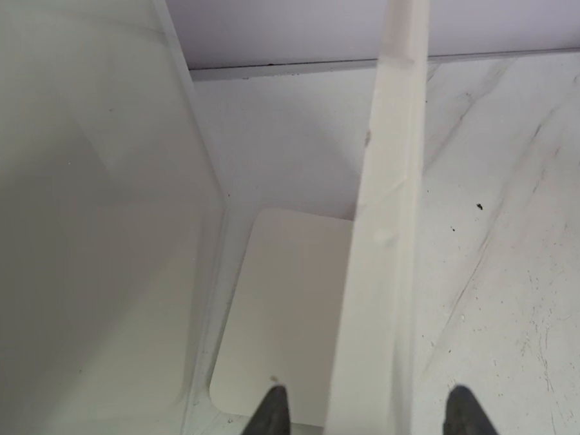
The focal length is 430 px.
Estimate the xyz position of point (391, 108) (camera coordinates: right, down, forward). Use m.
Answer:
(0.020, -0.020, 0.082)

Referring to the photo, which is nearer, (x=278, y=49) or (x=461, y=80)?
(x=278, y=49)

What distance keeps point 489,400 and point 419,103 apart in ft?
1.192

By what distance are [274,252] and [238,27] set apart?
8.03 inches

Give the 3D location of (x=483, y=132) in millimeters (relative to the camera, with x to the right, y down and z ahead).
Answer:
(236, -97, 489)

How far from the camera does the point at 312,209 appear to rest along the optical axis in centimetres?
40.3

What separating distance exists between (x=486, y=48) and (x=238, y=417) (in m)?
0.527

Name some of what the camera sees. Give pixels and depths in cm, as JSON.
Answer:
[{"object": "panel", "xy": [390, 185], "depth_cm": 7.5}]

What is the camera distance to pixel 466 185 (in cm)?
45.3

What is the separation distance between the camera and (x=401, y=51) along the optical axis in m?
0.088

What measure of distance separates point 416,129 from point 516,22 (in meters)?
0.580

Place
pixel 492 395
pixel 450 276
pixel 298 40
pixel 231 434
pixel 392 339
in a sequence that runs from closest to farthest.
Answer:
pixel 392 339 → pixel 231 434 → pixel 492 395 → pixel 450 276 → pixel 298 40

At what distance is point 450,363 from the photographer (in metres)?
0.375

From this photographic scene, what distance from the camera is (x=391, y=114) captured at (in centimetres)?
8.1

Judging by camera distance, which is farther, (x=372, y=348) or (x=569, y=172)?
(x=569, y=172)

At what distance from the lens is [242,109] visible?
0.427 m

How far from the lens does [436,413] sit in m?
0.357

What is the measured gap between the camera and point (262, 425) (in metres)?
0.087
